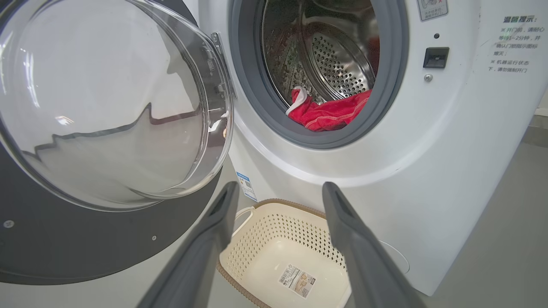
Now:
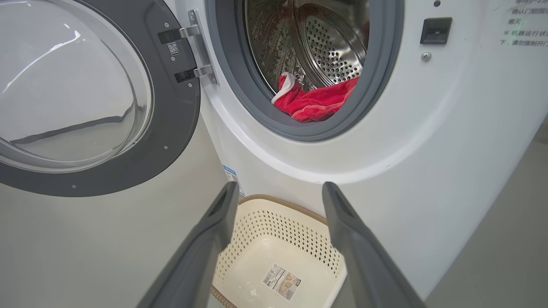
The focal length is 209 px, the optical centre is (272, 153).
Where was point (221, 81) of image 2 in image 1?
[239, 95]
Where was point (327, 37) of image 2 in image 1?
[333, 52]
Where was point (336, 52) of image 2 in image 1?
[341, 65]
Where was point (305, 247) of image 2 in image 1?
[317, 248]
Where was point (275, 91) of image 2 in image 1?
[288, 103]
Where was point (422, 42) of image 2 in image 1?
[424, 66]
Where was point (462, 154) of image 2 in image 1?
[461, 158]
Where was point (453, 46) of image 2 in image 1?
[450, 70]
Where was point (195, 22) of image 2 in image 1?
[217, 43]
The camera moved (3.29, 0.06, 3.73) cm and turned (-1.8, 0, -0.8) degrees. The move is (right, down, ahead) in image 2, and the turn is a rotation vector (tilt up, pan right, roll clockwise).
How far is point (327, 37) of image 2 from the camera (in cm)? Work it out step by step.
Match in image 1: (333, 52)
Lens distortion: small
Corrected for the turn = (333, 52) rotated by (1.8, 0, 0.8) degrees = (335, 45)
Disparity in x = 335 − 327 = 8 px, too small to triangulate
Depth by eye ≈ 57.2 cm
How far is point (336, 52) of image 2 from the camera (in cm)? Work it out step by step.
Match in image 1: (341, 65)
Lens distortion: small
Corrected for the turn = (341, 65) rotated by (1.8, 0, 0.8) degrees = (343, 58)
Disparity in x = 343 − 336 = 7 px, too small to triangulate
Depth by eye ≈ 57.8 cm
